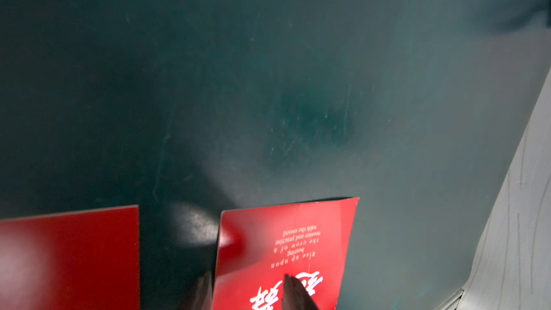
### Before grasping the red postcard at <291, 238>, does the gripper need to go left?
no

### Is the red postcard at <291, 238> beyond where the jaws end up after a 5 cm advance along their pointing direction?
no

